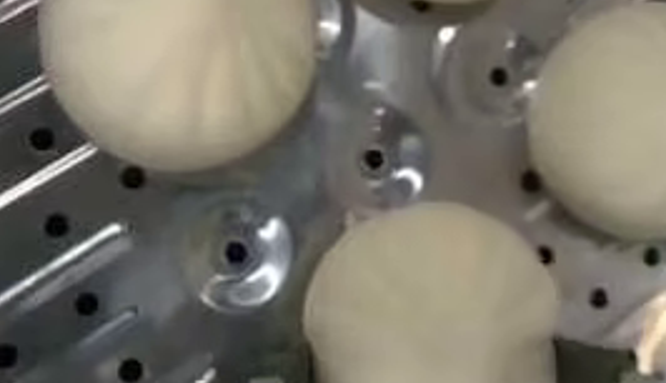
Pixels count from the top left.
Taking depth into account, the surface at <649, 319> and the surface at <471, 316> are 2.7in apart.
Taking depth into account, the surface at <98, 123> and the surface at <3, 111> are 1.5in apart.
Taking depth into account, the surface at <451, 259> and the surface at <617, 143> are 2.2in apart.
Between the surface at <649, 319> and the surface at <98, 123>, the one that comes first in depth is the surface at <98, 123>.
